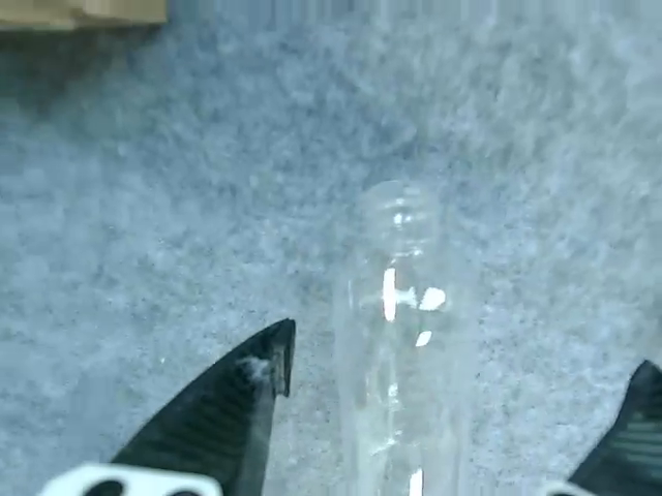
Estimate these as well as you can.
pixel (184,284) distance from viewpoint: 155 millimetres
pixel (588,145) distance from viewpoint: 132 millimetres
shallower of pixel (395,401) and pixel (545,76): pixel (545,76)
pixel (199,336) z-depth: 164 millimetres
